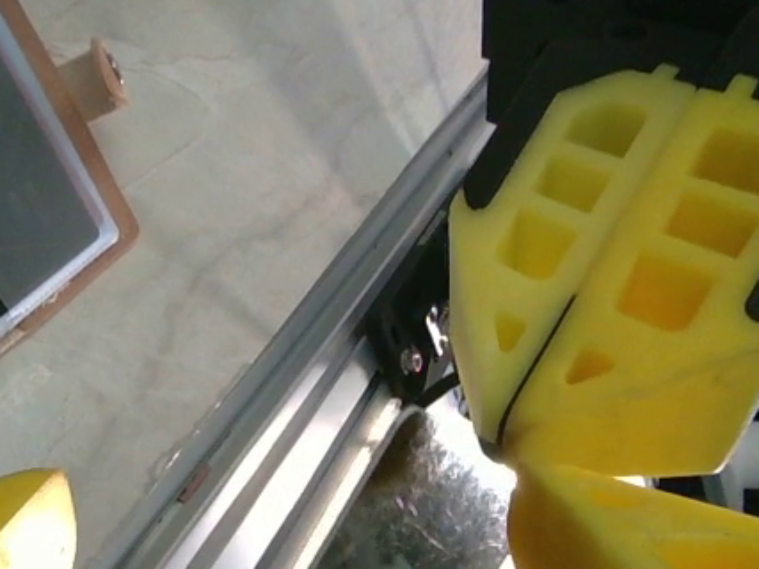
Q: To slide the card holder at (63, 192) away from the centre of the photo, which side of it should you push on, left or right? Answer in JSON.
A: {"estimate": "right"}
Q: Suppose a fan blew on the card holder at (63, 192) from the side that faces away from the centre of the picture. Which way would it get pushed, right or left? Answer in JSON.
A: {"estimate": "right"}
